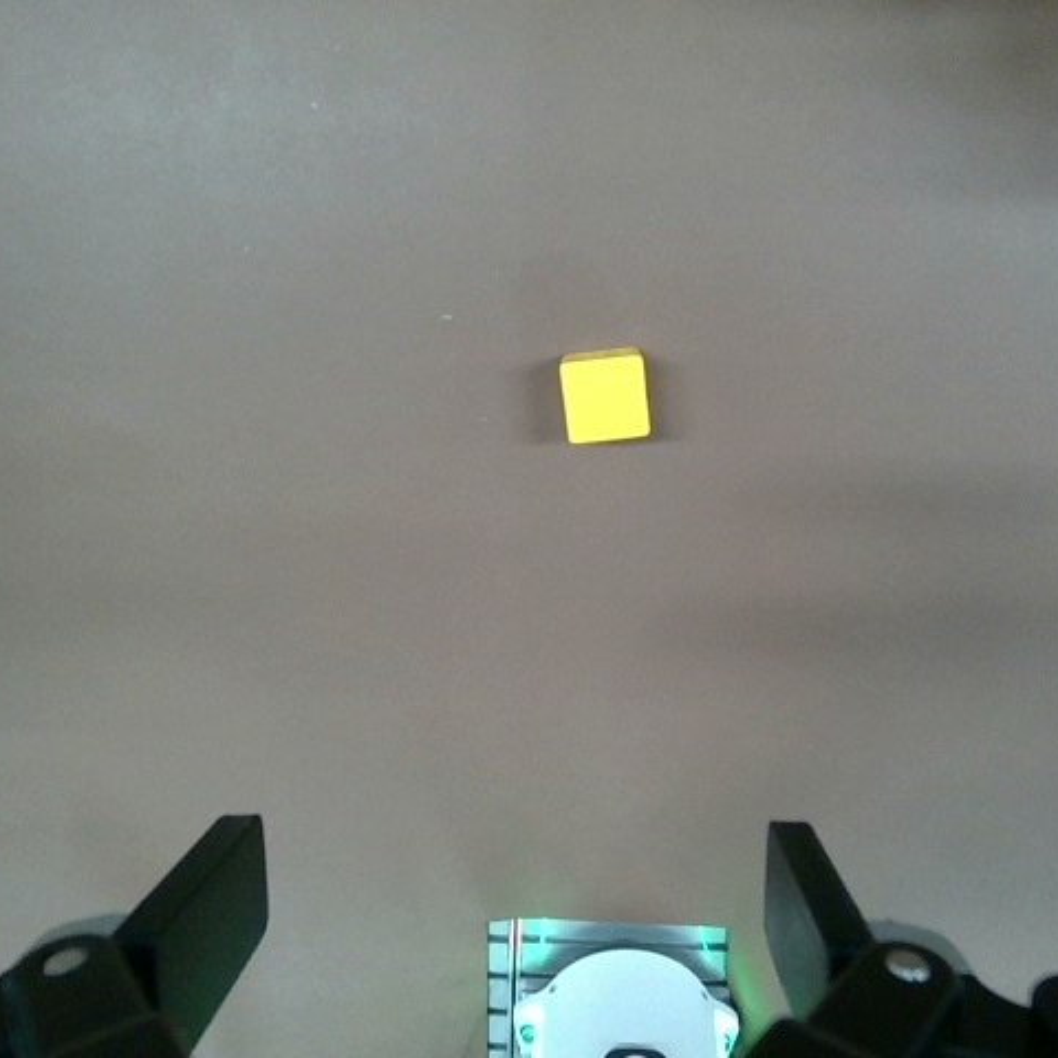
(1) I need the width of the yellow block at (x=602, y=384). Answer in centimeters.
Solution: 4.9 centimeters
